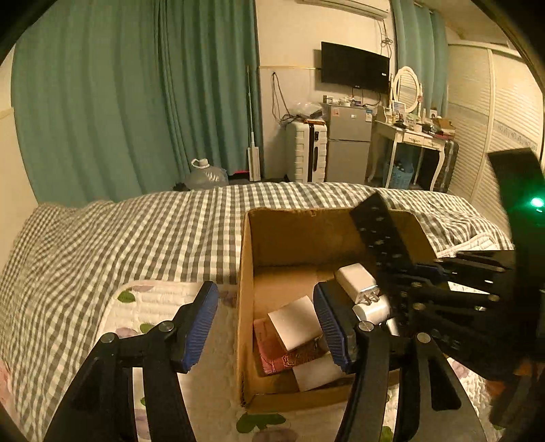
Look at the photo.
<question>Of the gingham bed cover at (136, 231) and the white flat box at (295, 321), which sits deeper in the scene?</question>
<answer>The gingham bed cover.</answer>
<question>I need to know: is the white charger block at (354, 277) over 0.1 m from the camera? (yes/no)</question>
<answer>Yes.</answer>
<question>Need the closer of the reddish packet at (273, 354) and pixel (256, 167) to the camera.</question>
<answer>The reddish packet at (273, 354).</answer>
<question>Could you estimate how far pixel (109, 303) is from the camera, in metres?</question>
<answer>0.225 m.</answer>
